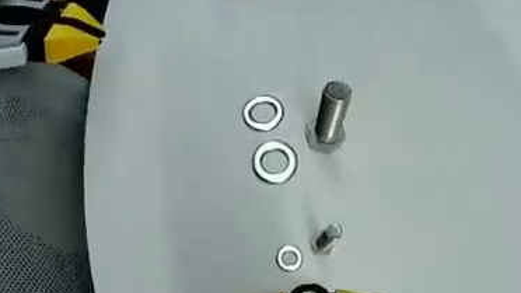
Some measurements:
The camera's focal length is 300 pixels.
Depth estimate for the small washer located at <265, 126>, please. Reply in plain English.
The depth of the small washer located at <265, 126> is 0.253 meters.

I need the width of the small washer located at <265, 126>. Reply in plain English.
Side to side, the width of the small washer located at <265, 126> is about 0.035 meters.

